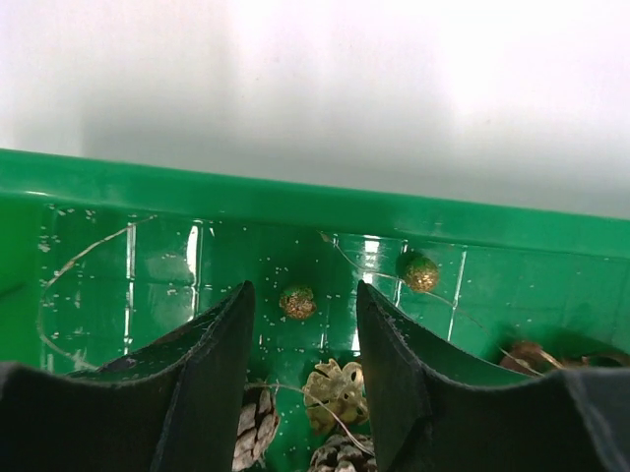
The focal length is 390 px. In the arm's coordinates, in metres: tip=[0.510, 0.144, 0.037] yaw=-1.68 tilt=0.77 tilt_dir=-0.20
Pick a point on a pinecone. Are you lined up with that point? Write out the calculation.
Pinecone: at (340, 454)
Spot straight below the gripper: (304, 288)
Offset right in the image ≈ 0.014 m
Offset up in the image ≈ -0.068 m
Image right, in the arm's axes = (cos(yaw), sin(yaw)) = (cos(-1.68), sin(-1.68)) = (-0.109, -0.994)
Image up, in the arm's axes = (-sin(yaw), cos(yaw)) = (0.994, -0.109)
Move = offset right × image right + offset up × image up = 0.014 × (-0.109, -0.994) + (-0.068) × (0.994, -0.109) = (-0.069, -0.007) m
New position = tip + move = (0.510, 0.144) + (-0.069, -0.007) = (0.441, 0.137) m
Distance to move = √((-0.069)² + (-0.007)²) = 0.069 m
Lined up (within 0.02 m)? 0.069 ≥ 0.02, so no
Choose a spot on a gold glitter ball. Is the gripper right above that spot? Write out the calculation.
Gold glitter ball: at (298, 305)
Spot straight below the gripper: (304, 288)
Offset right in the image ≈ -0.002 m
Offset up in the image ≈ -0.006 m
Image right, in the arm's axes = (cos(yaw), sin(yaw)) = (cos(-1.68), sin(-1.68)) = (-0.109, -0.994)
Image up, in the arm's axes = (-sin(yaw), cos(yaw)) = (0.994, -0.109)
Move = offset right × image right + offset up × image up = -0.002 × (-0.109, -0.994) + (-0.006) × (0.994, -0.109) = (-0.006, 0.003) m
New position = tip + move = (0.510, 0.144) + (-0.006, 0.003) = (0.504, 0.147) m
Distance to move = √((-0.006)² + 0.003²) = 0.007 m
Lined up (within 0.02 m)? 0.007 < 0.02, so yes
